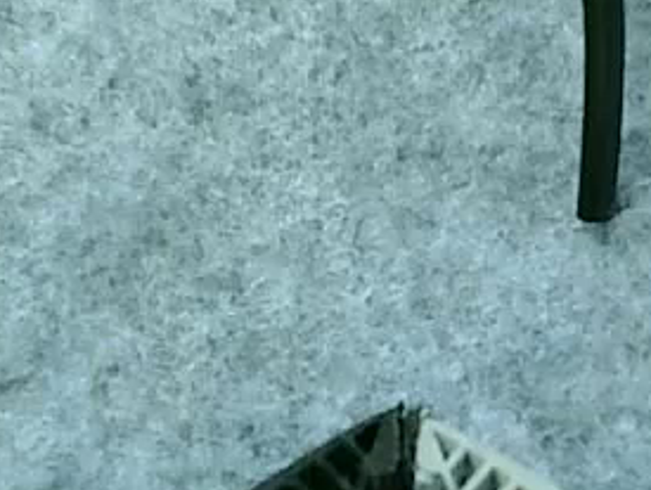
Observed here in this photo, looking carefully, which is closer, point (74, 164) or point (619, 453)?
point (619, 453)

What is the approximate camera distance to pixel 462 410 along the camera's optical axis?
0.128 metres

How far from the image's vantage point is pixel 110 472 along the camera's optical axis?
14.0 cm

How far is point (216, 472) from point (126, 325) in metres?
0.022

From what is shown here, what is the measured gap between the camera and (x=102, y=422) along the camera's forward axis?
5.53 inches

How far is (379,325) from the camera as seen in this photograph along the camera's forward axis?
131 mm

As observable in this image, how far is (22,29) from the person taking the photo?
14.7 cm

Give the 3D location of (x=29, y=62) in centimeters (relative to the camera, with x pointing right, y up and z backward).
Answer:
(-3.8, 2.3, -14.6)

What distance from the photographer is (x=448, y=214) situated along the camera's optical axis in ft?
0.426

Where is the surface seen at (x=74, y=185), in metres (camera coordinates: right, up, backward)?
(-0.032, 0.007, -0.144)

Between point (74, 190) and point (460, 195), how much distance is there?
0.050 metres

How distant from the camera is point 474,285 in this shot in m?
0.128

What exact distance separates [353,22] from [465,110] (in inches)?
0.71

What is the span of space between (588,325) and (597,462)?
16mm

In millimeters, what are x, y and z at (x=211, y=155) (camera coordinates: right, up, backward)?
(-14, 11, -139)

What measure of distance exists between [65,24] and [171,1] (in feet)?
0.048

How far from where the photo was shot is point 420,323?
0.130m

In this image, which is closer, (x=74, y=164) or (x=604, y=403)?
(x=604, y=403)

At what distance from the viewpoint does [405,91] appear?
0.434 ft
